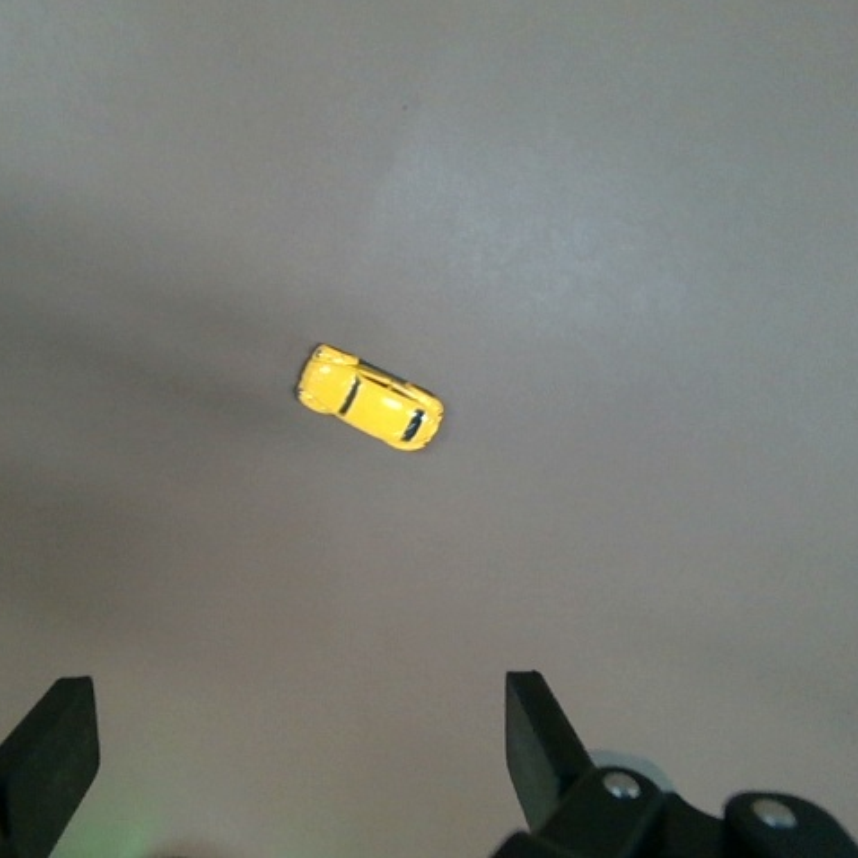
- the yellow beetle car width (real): 4.4cm
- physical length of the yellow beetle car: 10.4cm
